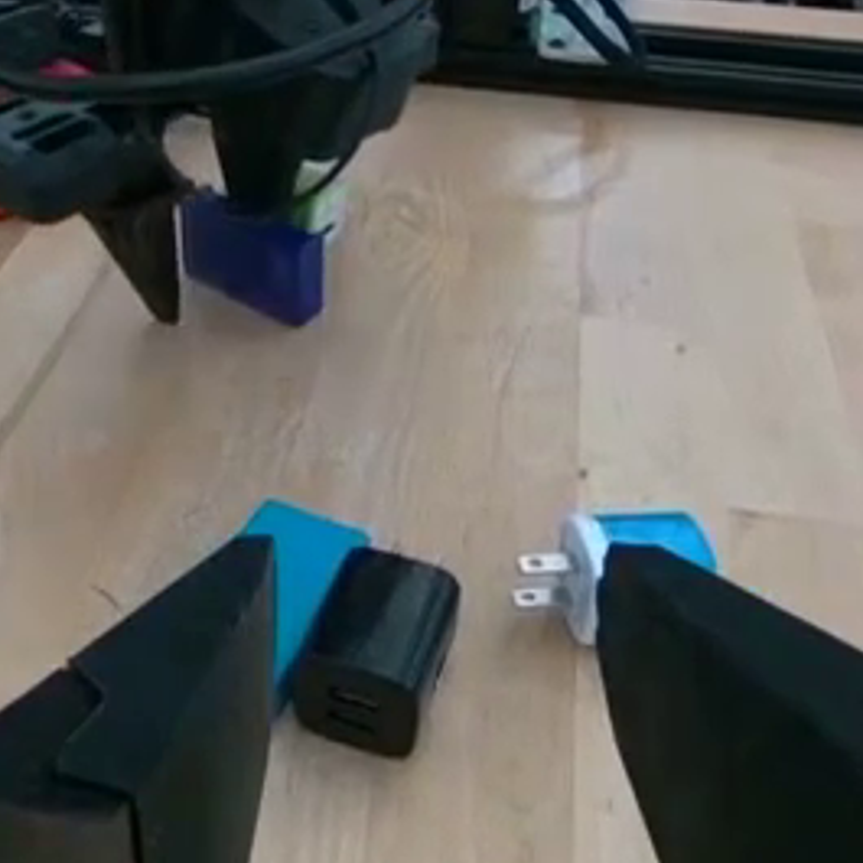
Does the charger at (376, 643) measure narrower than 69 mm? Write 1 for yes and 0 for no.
1
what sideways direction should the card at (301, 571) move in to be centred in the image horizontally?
Right
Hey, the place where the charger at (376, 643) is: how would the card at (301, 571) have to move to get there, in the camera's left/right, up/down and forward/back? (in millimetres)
19 mm right, 12 mm down, 33 mm back
